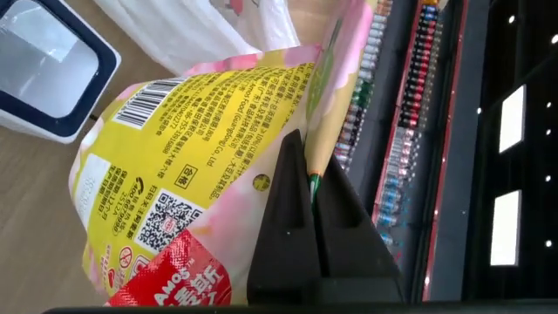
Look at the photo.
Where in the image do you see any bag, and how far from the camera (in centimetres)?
(218, 25), 28.2cm
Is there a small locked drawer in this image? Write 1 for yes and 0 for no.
0
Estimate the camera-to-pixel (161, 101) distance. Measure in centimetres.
About 13.7cm
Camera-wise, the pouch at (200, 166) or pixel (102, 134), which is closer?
The pouch at (200, 166)
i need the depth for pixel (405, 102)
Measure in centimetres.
About 189.6cm
